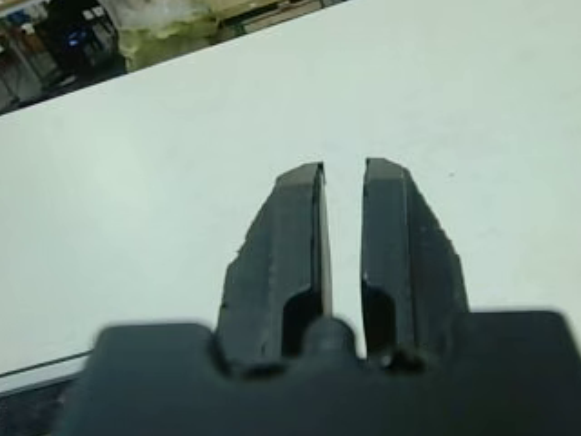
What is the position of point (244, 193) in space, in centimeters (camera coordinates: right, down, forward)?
(-3.0, -1.6, 35.7)

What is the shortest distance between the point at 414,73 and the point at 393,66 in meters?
0.031

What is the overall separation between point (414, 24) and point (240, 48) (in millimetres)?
232

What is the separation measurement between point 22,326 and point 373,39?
0.374 metres

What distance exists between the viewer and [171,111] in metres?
0.545

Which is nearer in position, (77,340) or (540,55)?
(77,340)

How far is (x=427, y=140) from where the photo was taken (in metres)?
0.325

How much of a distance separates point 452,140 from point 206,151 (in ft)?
0.669

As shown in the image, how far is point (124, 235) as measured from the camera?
0.371 metres

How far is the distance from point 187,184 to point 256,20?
2.627 meters

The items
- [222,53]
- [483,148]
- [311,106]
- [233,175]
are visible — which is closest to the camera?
[483,148]

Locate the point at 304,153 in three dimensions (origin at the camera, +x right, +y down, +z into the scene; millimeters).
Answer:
(10, -44, 370)

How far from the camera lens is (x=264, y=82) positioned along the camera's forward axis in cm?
51.6

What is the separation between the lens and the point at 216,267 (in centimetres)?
30.2

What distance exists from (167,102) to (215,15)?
7.854 ft

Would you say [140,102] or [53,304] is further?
[140,102]

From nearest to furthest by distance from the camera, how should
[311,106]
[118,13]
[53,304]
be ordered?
[53,304], [311,106], [118,13]

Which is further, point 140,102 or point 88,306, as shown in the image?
point 140,102

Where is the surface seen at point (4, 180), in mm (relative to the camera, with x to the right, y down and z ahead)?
(-277, -37, 555)

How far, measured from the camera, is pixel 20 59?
13.659 ft

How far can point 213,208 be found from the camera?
1.174 feet

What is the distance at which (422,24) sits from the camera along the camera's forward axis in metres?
0.487

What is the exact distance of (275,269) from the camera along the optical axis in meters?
0.085
